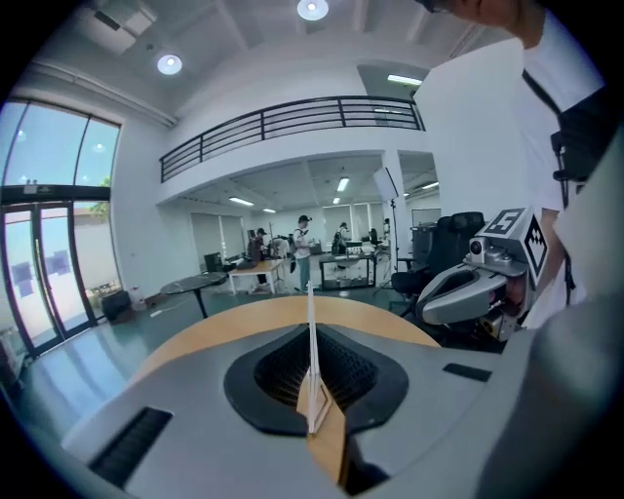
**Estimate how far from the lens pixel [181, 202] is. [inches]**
124.6 inches

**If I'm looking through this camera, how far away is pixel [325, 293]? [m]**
2.428 meters

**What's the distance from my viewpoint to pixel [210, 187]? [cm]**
297.6 centimeters

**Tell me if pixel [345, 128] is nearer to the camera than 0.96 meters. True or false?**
false

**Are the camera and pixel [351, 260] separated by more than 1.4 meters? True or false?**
true

